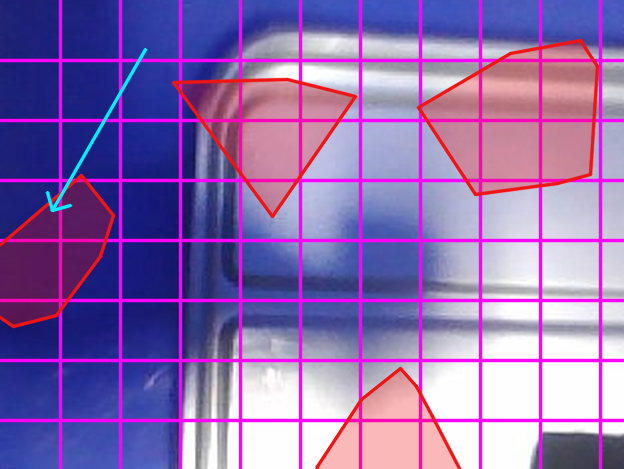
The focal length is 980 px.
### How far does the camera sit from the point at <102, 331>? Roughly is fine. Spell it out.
One hundred seventy-one millimetres

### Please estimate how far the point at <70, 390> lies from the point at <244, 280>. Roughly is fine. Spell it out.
Thirty-seven millimetres

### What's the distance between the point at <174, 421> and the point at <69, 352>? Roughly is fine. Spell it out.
Twenty-three millimetres

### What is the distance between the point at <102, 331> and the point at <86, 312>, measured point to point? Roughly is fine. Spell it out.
Five millimetres

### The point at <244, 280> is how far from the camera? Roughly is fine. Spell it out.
One hundred seventy millimetres

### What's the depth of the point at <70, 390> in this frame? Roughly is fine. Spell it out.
One hundred seventy millimetres

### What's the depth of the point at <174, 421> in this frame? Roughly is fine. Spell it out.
One hundred seventy millimetres

